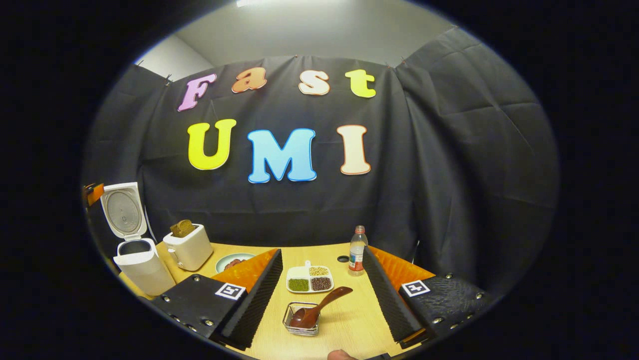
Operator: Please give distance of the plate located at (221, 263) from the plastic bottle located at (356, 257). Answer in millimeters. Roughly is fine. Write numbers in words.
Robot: five hundred twelve millimetres
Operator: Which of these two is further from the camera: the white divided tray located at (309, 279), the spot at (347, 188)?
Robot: the spot at (347, 188)
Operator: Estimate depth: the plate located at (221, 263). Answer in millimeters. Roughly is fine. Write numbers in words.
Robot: four hundred sixty-four millimetres
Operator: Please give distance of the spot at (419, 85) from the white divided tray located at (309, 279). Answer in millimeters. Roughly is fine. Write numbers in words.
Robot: one thousand two hundred sixty-seven millimetres
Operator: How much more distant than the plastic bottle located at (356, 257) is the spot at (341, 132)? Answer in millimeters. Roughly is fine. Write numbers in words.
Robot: three hundred forty-eight millimetres
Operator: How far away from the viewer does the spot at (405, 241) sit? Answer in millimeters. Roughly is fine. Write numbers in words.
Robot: six hundred ninety-four millimetres
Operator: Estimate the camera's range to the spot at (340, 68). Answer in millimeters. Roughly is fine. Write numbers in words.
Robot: seven hundred ninety-four millimetres
